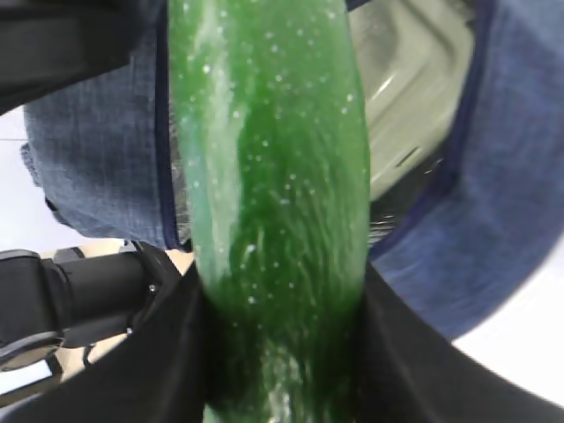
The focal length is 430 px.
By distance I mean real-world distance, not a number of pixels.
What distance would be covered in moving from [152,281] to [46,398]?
1.446ft

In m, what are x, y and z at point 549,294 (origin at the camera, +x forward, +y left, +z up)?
(0.276, -0.168, -0.062)

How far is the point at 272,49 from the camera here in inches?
2.93

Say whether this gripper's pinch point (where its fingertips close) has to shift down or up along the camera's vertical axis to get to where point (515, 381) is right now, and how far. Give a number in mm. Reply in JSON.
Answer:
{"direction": "down", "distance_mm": 99}

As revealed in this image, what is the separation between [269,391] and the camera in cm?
8.3

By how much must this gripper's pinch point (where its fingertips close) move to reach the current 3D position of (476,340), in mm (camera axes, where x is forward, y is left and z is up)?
(189, -137, -77)

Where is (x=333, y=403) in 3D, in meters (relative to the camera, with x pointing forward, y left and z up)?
(0.087, -0.010, -0.041)

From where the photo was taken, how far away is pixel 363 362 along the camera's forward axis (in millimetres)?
88

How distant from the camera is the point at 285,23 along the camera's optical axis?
7.5cm

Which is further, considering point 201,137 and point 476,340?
point 476,340

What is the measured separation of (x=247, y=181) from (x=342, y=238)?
0.02 m

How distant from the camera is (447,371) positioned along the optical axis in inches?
2.69

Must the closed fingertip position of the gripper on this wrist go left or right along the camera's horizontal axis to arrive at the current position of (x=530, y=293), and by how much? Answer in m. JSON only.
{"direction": "right", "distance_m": 0.161}

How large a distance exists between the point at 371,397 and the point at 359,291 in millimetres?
21

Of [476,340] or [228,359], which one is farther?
[476,340]

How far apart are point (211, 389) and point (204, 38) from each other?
0.238 ft

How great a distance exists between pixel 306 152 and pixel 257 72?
0.02 metres

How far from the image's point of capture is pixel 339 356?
0.09 metres

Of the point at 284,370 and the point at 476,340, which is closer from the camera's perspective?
the point at 284,370

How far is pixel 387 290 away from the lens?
9.7 centimetres

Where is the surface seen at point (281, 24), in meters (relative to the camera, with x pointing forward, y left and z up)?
(0.075, 0.000, 0.030)

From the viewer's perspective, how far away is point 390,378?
6.9cm

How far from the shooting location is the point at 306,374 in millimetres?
83

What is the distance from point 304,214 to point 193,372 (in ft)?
0.12

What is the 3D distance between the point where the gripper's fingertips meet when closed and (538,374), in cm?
25.1
